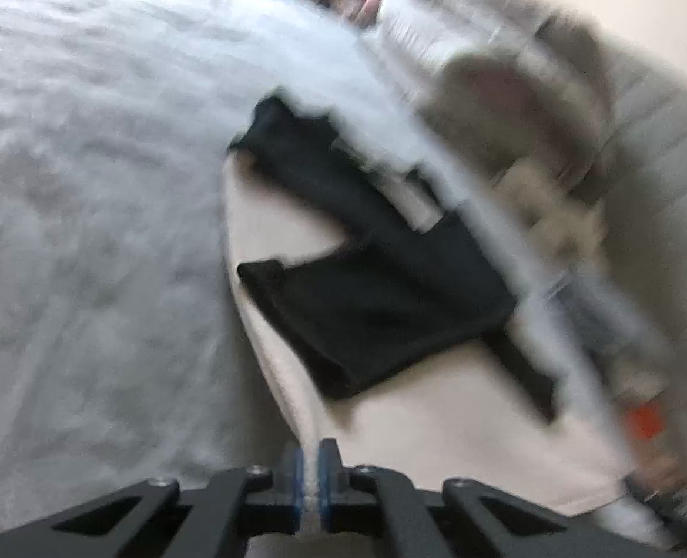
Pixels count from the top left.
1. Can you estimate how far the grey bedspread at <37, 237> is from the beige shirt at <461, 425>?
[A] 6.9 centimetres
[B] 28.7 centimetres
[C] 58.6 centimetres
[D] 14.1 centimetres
B
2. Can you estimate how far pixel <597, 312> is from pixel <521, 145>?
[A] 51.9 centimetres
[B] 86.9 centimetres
A
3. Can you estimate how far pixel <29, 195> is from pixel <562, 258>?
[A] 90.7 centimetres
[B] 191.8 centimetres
A
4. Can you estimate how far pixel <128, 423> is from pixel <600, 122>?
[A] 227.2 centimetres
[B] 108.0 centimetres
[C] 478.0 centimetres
B
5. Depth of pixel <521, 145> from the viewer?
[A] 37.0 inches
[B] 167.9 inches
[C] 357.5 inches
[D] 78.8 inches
A
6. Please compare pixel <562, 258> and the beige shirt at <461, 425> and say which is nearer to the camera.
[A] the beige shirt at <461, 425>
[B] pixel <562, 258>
A
